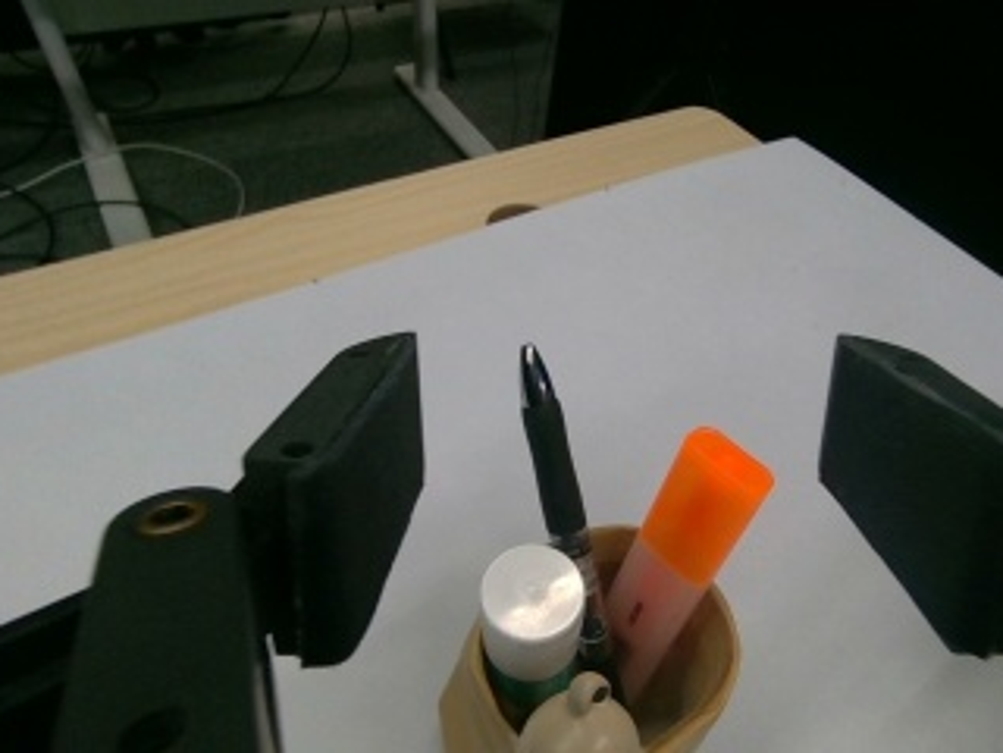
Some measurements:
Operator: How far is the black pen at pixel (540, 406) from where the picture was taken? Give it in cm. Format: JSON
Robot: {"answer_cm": 18.1}
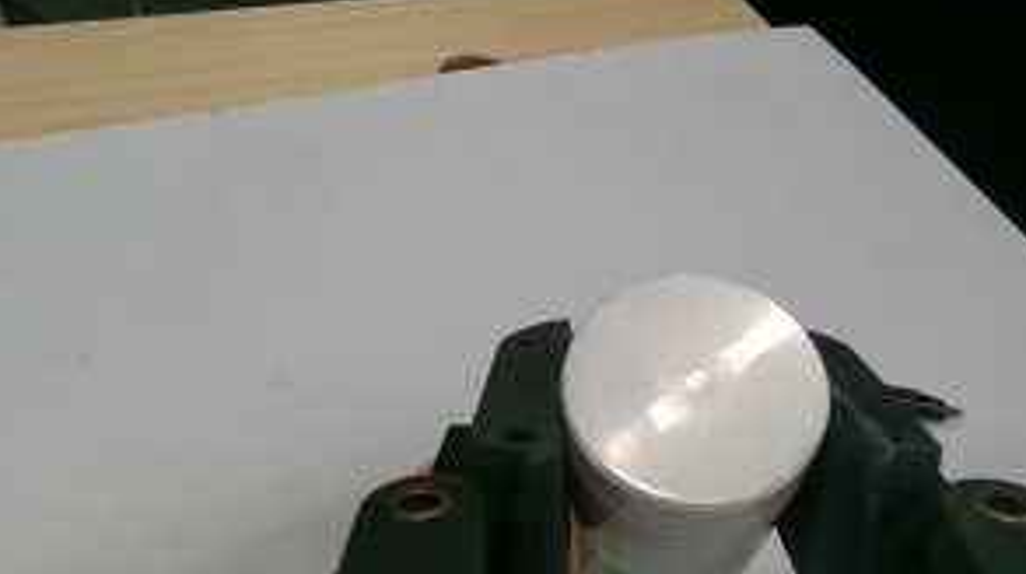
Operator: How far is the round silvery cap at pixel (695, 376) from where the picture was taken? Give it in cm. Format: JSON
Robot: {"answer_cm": 9.2}
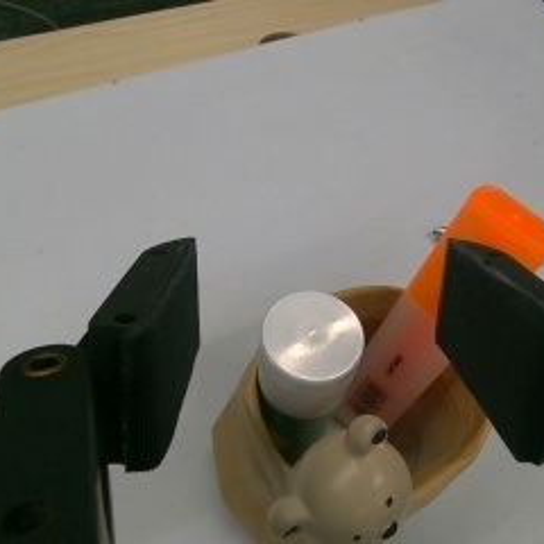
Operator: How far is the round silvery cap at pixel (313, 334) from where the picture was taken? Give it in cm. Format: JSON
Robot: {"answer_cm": 12.1}
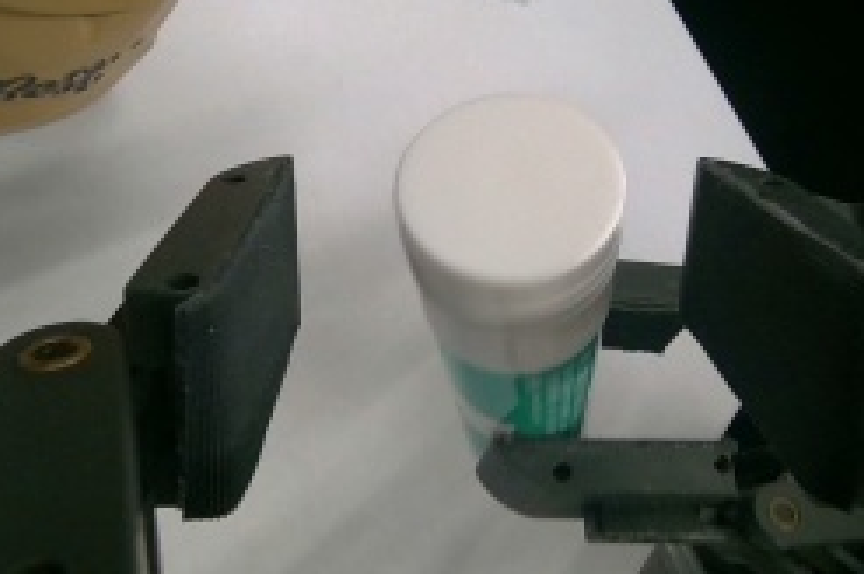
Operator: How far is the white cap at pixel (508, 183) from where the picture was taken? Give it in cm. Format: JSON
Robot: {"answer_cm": 8.8}
